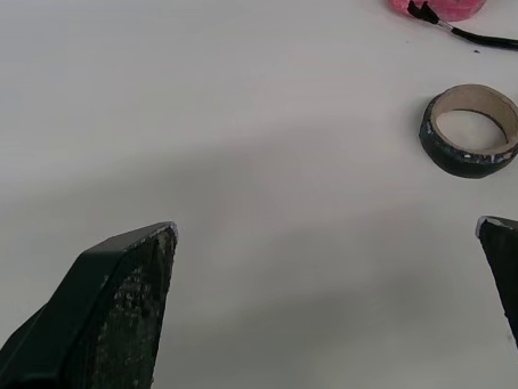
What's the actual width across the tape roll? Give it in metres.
about 0.038m

